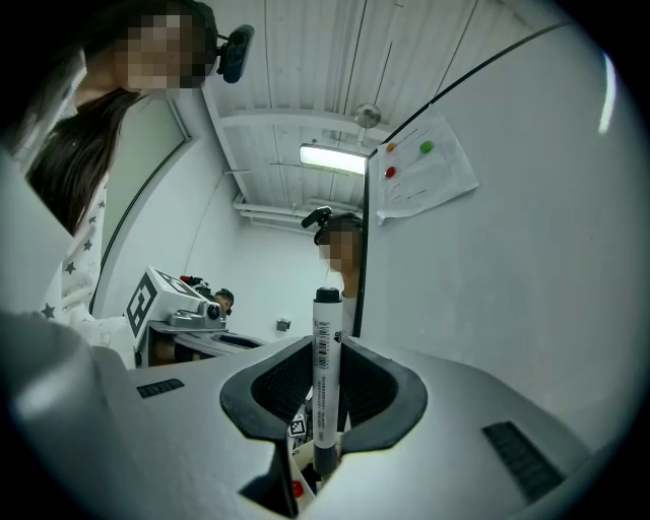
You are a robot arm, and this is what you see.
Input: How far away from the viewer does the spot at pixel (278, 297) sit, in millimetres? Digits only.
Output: 2148
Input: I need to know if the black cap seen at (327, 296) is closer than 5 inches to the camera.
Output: Yep.
